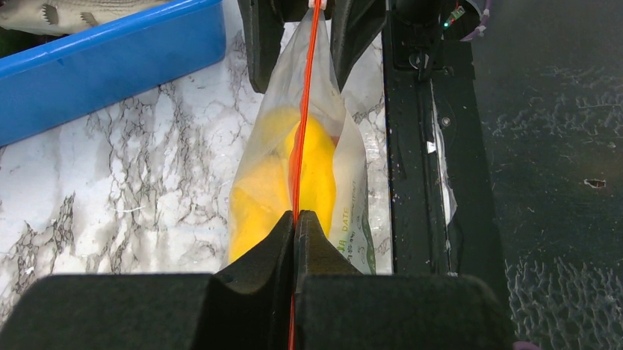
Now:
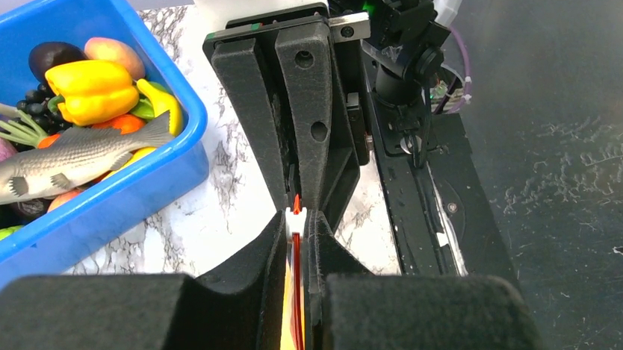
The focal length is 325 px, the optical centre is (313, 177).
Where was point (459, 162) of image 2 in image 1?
[461, 84]
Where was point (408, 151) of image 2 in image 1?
[415, 66]
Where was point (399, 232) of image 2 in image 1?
[392, 135]
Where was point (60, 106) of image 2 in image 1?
out of view
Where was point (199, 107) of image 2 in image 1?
out of view
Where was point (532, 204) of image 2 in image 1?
[521, 131]
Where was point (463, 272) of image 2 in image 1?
[445, 178]
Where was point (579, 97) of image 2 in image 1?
[589, 47]
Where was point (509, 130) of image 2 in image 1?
[514, 65]
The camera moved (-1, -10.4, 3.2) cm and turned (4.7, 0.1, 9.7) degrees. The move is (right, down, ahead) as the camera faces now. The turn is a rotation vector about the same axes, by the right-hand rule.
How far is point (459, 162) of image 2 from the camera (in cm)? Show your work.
Same point in image 1: (461, 84)
Lens distortion: small
With the camera's turn undone = (461, 84) rotated by (-4.7, -0.1, -9.7) degrees = (442, 89)
Disparity in y = 89 - 162 = -73 px
Pixels from centre = 89 - 177 = -88 px
Depth = (focal length * move down - pixels from centre * move ahead) / disparity = (325 * (-10.4) - (-88) * 3.2) / (-73) = (-3380 - (-281.6)) / (-73) = -3098.4 / (-73) = 42.4 cm
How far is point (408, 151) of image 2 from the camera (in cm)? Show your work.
Same point in image 1: (415, 66)
Lens distortion: small
With the camera's turn undone = (415, 66) rotated by (-4.7, -0.1, -9.7) degrees = (394, 80)
Disparity in y = 80 - 151 = -71 px
Pixels from centre = 80 - 177 = -97 px
Depth = (focal length * move down - pixels from centre * move ahead) / disparity = (325 * (-10.4) - (-97) * 3.2) / (-71) = (-3380 - (-310.4)) / (-71) = -3069.6 / (-71) = 43.2 cm
